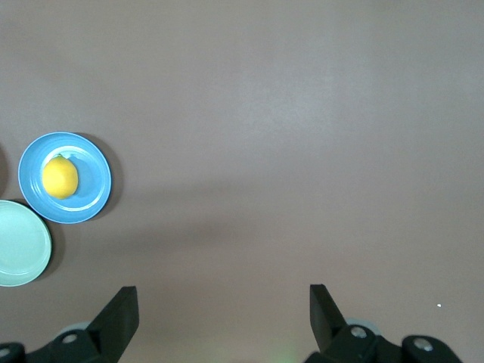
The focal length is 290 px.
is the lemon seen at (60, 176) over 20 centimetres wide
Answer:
No.
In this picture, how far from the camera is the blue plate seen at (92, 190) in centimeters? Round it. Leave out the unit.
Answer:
63
